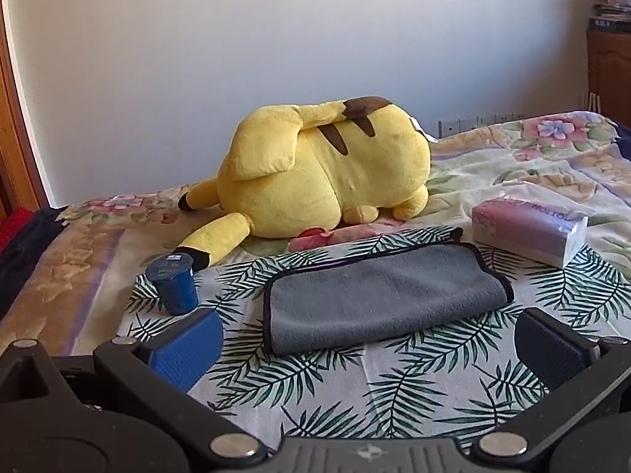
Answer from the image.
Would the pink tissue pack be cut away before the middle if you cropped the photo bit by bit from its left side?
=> no
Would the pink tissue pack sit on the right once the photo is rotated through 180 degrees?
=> no
